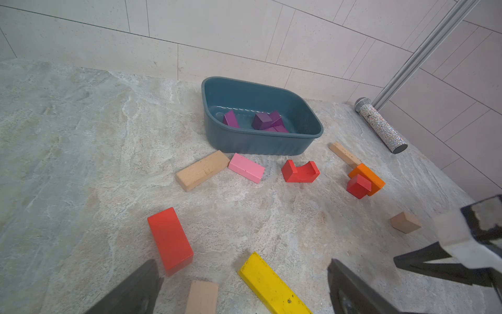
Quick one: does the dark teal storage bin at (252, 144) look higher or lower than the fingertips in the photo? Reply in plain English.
In the photo, the dark teal storage bin at (252, 144) appears higher than the fingertips.
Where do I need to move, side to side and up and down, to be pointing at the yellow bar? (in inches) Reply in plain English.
Correction is 1 inch to the right and 5 inches down.
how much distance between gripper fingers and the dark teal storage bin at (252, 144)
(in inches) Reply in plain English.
Close to 10 inches.
